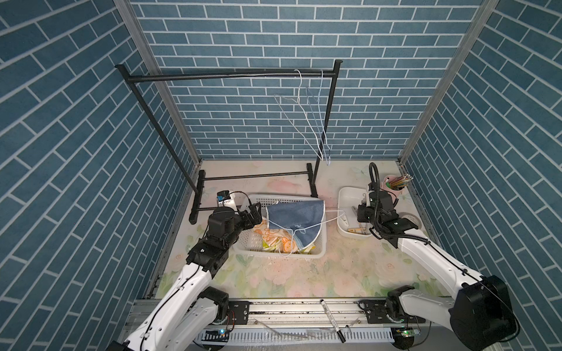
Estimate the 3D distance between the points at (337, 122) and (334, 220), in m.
0.511
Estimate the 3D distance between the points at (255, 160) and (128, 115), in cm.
63.8
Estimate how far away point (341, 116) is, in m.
1.059
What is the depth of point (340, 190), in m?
1.018
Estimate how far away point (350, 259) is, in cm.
87.9
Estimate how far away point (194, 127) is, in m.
1.104
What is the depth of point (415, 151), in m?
1.170
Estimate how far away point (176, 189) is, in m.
1.058
